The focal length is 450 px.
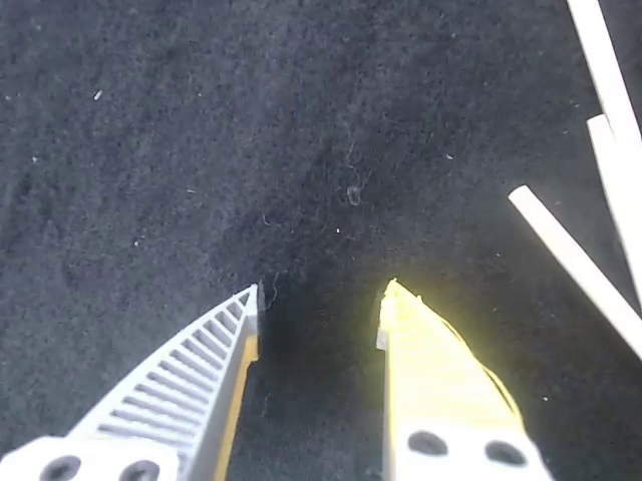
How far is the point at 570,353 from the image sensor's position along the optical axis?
130 millimetres

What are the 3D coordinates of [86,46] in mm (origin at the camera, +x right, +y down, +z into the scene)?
(-79, -65, 154)

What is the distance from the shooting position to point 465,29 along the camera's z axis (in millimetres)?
140

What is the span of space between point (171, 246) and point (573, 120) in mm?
128

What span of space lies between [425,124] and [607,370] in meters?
0.088

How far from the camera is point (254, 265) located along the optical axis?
0.140 metres

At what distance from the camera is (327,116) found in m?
0.142

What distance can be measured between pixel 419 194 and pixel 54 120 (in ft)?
0.403

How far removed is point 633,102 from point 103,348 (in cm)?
17.8

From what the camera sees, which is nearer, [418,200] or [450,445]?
[450,445]

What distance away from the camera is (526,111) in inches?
5.34

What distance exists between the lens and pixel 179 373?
9.4 cm

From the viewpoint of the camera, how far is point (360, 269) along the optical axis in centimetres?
13.7

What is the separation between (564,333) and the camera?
0.130 meters

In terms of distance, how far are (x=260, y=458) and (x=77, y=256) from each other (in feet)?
0.282

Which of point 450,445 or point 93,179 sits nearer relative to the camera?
point 450,445

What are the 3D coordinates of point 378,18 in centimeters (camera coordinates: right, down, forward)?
(1.8, -7.0, 14.3)

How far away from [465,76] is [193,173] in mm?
90

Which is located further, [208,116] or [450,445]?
[208,116]

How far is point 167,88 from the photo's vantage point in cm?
14.9

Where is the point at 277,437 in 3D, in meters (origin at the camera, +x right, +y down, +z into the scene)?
(-0.013, 0.060, 0.137)
